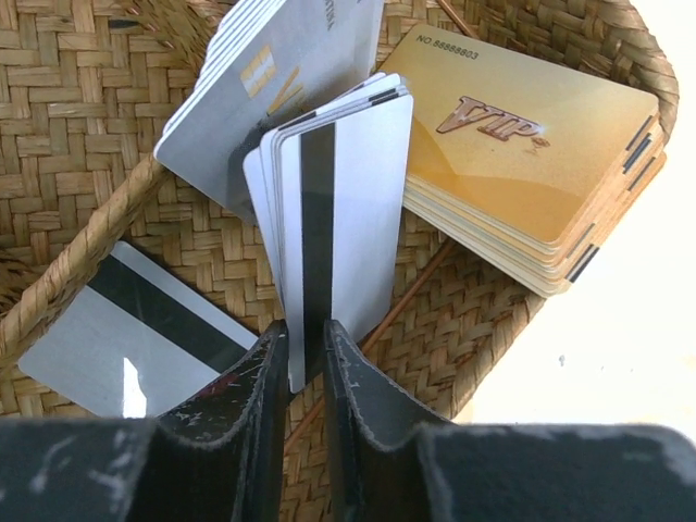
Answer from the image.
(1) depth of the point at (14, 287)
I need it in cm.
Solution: About 13 cm from the camera.
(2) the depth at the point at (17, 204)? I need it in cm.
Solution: Approximately 14 cm.
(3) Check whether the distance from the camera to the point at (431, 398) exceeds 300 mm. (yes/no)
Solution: No.
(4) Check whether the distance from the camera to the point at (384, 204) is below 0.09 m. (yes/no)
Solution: No.
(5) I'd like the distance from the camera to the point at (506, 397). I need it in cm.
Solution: Approximately 22 cm.
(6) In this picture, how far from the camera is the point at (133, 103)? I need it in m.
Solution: Roughly 0.15 m from the viewpoint.
